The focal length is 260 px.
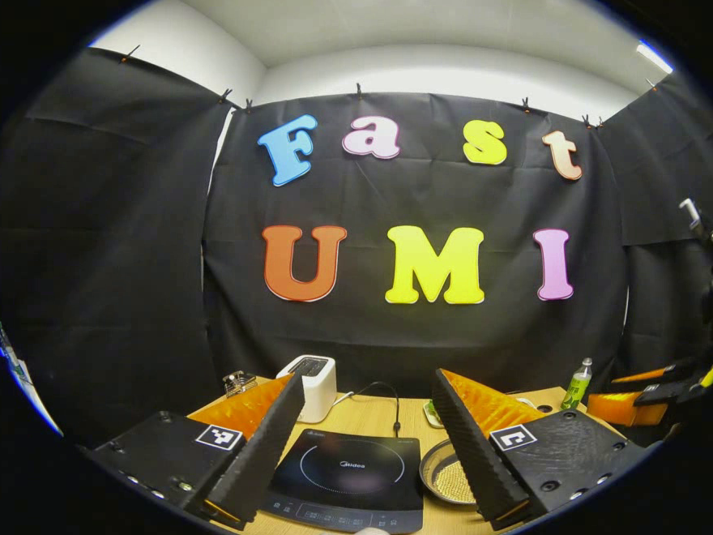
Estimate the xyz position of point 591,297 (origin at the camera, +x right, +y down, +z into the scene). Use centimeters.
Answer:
(87.9, 13.4, 66.7)

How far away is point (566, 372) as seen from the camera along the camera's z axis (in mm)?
668

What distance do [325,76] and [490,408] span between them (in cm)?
158.6

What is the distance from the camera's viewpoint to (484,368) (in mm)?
754

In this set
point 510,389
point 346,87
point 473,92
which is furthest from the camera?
point 346,87

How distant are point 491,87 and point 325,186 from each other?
105.2 cm

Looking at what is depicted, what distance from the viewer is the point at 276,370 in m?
0.849

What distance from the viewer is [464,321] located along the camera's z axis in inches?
31.11

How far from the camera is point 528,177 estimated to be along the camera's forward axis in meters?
0.793

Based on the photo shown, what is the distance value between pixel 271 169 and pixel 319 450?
1.026 m

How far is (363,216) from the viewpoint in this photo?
2.827 feet

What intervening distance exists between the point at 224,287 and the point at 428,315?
0.737 meters

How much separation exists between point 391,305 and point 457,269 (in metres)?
0.258

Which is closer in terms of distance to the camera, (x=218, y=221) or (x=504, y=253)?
(x=504, y=253)

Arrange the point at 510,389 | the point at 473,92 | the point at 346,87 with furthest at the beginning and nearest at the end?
1. the point at 346,87
2. the point at 473,92
3. the point at 510,389

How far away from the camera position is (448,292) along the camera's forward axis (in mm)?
812

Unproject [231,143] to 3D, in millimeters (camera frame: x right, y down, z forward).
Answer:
(-574, -619, 939)

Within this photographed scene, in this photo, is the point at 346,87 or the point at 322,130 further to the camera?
the point at 346,87

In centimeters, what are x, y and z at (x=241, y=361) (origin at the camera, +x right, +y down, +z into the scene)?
(-44.9, 40.9, 86.6)

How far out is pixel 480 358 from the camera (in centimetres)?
75.8

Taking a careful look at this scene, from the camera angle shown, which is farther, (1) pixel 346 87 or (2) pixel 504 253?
(1) pixel 346 87

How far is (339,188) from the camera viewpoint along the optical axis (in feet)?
2.875

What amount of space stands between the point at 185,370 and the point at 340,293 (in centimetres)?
67.8
